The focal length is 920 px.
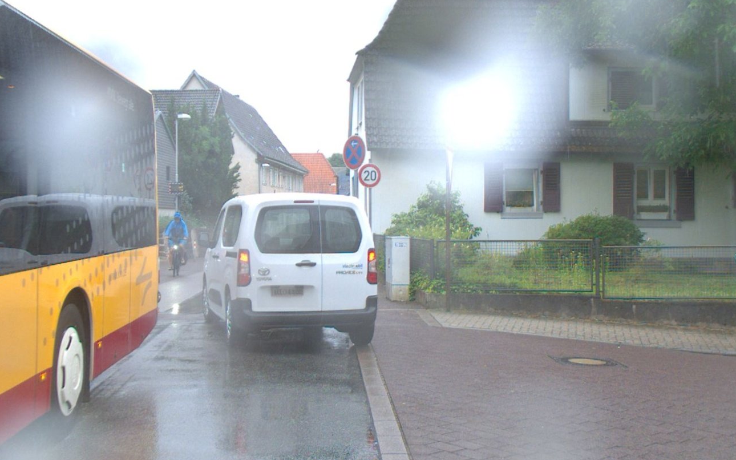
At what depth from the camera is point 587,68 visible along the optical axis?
999 inches

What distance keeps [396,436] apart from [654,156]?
16.5m

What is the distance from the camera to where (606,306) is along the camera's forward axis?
14.7 m

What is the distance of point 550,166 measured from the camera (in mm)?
24863

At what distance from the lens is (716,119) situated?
2563 cm

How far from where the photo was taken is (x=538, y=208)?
25064 mm

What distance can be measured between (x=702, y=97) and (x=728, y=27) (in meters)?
4.52

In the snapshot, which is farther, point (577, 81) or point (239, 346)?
point (577, 81)

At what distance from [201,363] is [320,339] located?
58.8 inches

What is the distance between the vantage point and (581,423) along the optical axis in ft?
24.6

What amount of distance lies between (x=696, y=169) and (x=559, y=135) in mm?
3729

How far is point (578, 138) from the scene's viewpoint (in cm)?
2510

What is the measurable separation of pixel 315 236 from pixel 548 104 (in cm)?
1659

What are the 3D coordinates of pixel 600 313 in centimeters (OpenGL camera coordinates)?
(369, -126, -1473)

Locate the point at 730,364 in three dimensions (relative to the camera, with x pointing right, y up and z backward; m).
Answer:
(4.36, -1.54, -11.21)

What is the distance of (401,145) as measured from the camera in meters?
24.3

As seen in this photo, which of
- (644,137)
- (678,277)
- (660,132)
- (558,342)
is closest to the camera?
(558,342)

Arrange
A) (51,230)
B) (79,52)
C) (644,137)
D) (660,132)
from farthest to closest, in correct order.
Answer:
(644,137) > (660,132) > (79,52) > (51,230)

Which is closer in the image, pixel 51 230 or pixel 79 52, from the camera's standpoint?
pixel 51 230

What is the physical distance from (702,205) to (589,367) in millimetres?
16370

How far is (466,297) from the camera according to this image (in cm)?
1516

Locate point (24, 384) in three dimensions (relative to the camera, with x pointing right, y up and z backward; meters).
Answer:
(-1.95, -0.84, -5.18)

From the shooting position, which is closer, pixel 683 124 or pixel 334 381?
pixel 334 381
